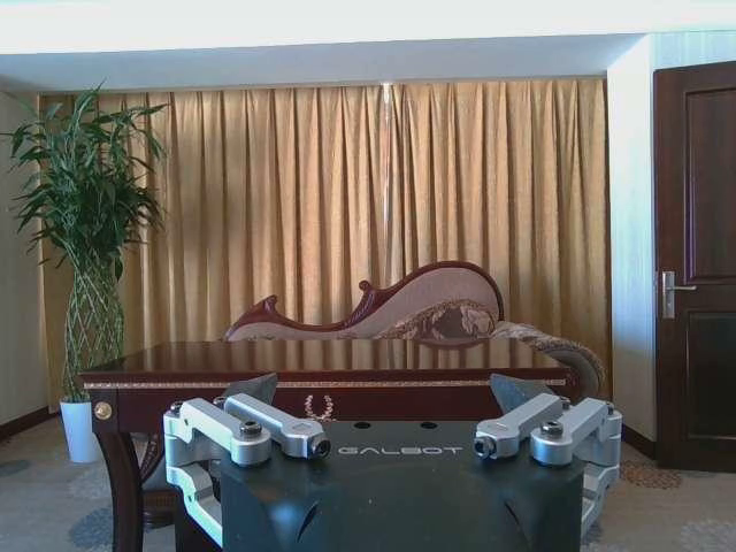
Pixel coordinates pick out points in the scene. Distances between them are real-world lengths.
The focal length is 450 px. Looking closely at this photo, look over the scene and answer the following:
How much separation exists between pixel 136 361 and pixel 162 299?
2264mm

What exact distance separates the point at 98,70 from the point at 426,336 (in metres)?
2.52

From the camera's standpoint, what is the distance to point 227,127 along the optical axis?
325.1cm

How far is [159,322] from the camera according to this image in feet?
10.81

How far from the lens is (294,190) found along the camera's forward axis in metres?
3.25

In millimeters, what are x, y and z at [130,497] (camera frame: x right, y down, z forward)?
(-617, 579, 1184)

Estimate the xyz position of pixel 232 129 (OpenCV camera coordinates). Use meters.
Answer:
(-0.943, -1.087, 3.251)

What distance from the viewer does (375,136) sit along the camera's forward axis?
3.21m

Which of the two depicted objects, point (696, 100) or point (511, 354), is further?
point (696, 100)

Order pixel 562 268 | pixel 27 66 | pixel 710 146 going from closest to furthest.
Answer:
pixel 710 146 < pixel 27 66 < pixel 562 268

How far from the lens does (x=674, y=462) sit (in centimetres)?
228.2

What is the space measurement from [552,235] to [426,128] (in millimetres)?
1187

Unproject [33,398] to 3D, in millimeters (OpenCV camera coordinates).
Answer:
(-2348, 851, 3182)

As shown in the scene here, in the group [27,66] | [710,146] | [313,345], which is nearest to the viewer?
[313,345]

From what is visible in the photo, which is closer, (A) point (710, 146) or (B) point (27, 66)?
(A) point (710, 146)

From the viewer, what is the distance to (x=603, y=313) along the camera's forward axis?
10.488 feet

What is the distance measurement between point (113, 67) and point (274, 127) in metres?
1.05

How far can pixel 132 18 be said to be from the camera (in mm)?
2423

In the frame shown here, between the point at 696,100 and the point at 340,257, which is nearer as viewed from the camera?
the point at 696,100

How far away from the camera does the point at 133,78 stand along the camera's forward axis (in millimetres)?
2848

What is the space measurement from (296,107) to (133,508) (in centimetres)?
276.5

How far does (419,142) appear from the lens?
3.24 metres

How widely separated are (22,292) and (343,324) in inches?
90.00
